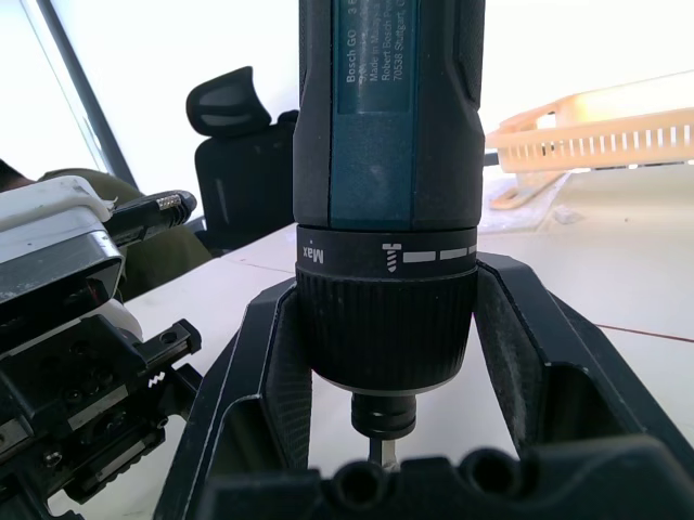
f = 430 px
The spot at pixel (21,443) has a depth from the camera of 12.4cm.
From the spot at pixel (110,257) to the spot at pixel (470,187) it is 9.7cm.
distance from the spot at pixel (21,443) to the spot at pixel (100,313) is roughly 4.5cm
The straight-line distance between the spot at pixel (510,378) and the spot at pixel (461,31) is 6.0cm.
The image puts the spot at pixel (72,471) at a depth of 14.0cm.
